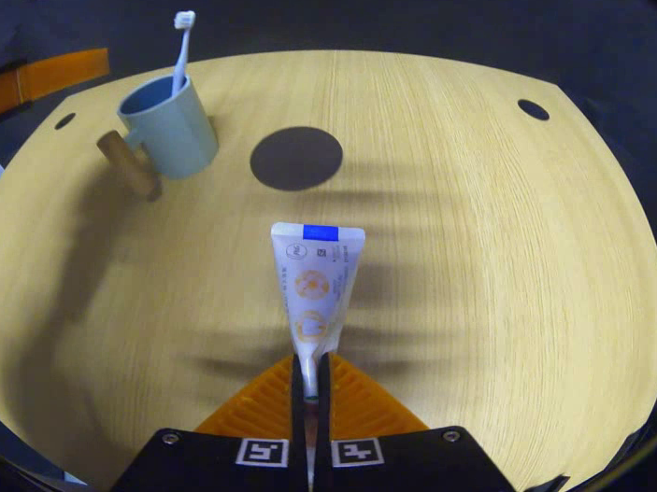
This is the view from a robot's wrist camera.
open gripper how much for the dark round coaster at (297, 158), in cm? Answer in a sentence. It's about 9.8cm across.
Need to know the nearer one: the dark round coaster at (297, 158) or the cup at (171, 127). Answer in a sentence. The cup is nearer.
depth of the toothpaste at (315, 286)
(Unit: cm) Tell me briefly. 14.0cm or so.
depth of the desk at (500, 262)
(Unit: cm) Answer in a sentence. It's 21.9cm away.
